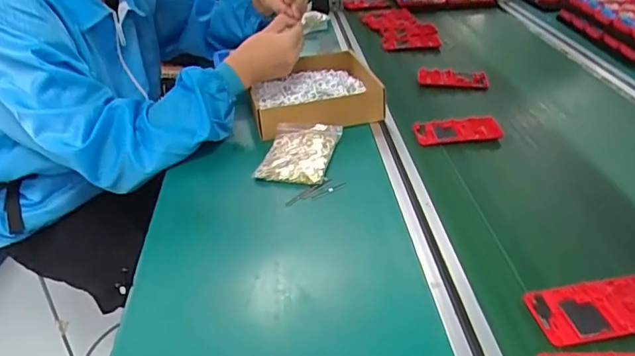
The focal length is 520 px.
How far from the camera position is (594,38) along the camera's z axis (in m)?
1.114

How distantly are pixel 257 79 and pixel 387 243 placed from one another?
14.02 inches

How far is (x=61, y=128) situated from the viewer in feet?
2.324

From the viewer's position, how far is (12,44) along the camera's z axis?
70.5cm

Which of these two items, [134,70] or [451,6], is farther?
[451,6]

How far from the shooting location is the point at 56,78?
70.9 centimetres

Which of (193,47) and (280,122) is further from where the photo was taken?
(193,47)

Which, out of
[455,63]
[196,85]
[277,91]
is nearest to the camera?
[196,85]

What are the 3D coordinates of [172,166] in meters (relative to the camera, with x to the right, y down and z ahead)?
(-0.209, -0.017, 0.748)

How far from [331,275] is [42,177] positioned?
543 mm

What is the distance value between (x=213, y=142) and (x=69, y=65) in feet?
0.744

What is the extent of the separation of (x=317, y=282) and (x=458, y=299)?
0.254m

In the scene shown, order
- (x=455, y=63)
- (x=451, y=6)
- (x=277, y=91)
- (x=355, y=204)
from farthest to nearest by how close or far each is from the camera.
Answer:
(x=451, y=6) → (x=455, y=63) → (x=277, y=91) → (x=355, y=204)

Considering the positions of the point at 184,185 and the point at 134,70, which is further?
the point at 134,70

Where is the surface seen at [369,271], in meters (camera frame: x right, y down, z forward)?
(0.073, 0.131, 0.723)

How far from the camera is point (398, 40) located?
119.1 centimetres

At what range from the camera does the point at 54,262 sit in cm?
94.5

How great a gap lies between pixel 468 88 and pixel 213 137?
48.8cm

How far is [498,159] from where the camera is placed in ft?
2.471

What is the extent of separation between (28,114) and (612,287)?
0.735m

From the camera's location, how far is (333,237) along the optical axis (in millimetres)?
681

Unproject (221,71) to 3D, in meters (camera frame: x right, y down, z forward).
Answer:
(-0.139, -0.154, 0.749)

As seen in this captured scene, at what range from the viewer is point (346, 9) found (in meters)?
1.446
